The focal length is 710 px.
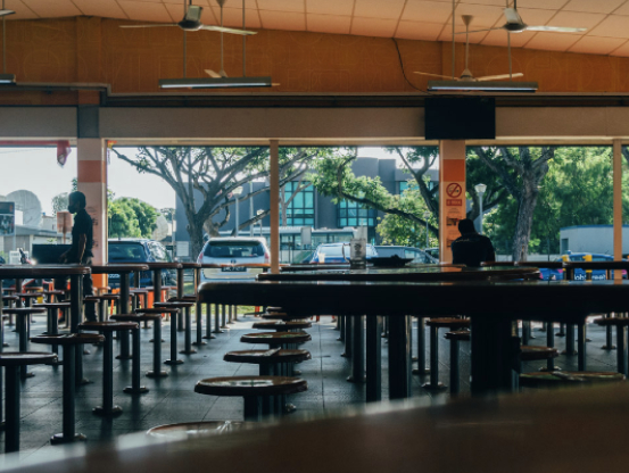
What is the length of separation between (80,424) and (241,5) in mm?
6048

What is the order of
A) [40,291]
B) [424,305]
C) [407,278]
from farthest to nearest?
[40,291] > [407,278] > [424,305]

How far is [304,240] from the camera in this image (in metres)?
7.50

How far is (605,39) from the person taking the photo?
8.46m

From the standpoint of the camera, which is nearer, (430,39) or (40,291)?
(40,291)

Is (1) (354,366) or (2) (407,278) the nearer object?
(2) (407,278)

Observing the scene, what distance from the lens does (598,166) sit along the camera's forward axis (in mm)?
9860

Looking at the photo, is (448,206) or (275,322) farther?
(448,206)

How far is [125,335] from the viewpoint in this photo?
18.2 ft

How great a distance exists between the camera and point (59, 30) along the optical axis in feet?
30.8

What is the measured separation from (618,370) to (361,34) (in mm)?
6214

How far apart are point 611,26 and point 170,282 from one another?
818cm

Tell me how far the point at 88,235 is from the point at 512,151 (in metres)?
8.21

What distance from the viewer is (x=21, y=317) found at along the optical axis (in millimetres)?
5176

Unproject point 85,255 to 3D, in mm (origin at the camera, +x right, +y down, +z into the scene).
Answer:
(-1735, 147, 5613)

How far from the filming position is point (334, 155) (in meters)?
13.3

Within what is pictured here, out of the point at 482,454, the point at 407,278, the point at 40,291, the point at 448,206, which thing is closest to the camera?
the point at 482,454

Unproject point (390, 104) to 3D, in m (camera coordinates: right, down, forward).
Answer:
(1.00, -1.72, 9.29)

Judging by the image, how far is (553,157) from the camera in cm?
1150

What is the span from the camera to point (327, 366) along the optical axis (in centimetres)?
522

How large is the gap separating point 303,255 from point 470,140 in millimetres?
3122

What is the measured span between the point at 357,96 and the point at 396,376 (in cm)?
720

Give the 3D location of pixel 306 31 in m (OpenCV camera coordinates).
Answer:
(-0.09, -2.64, 9.32)
